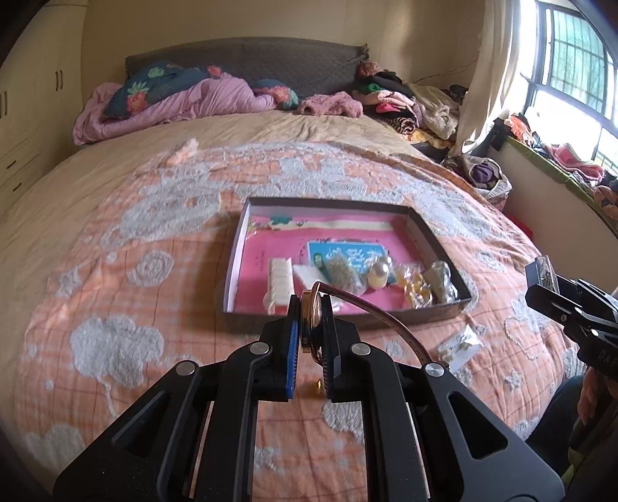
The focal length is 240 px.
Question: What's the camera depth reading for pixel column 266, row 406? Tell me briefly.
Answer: 0.18 meters.

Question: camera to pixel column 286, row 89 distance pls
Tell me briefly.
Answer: Maybe 1.27 meters.

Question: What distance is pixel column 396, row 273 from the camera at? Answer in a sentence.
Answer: The depth is 0.31 meters.

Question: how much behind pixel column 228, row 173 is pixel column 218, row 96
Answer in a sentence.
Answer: The gap is 0.58 meters.

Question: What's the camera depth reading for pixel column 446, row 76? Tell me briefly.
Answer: 1.51 meters or so.

